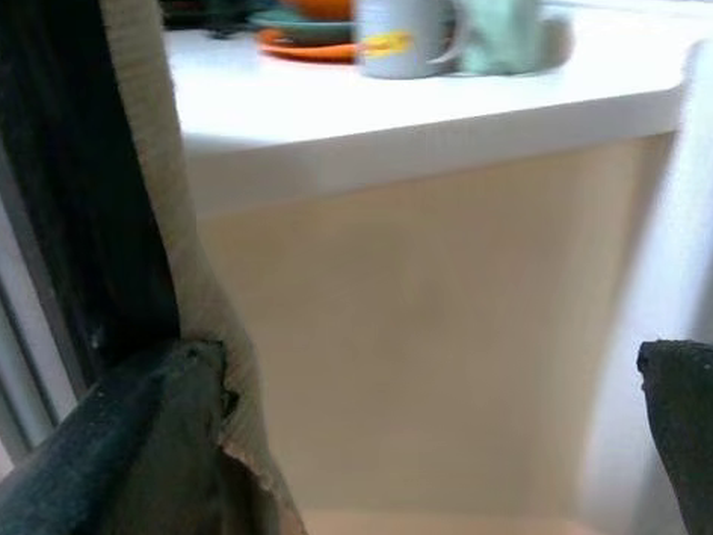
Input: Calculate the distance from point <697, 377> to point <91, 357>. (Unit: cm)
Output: about 8.8 centimeters
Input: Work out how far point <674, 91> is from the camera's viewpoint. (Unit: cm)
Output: about 46.0 centimeters
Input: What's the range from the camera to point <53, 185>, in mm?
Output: about 82 millimeters
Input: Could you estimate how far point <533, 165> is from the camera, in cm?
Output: about 47.8 centimeters
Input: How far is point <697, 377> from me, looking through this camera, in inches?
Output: about 3.2 inches
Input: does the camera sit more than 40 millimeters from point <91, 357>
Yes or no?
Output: yes
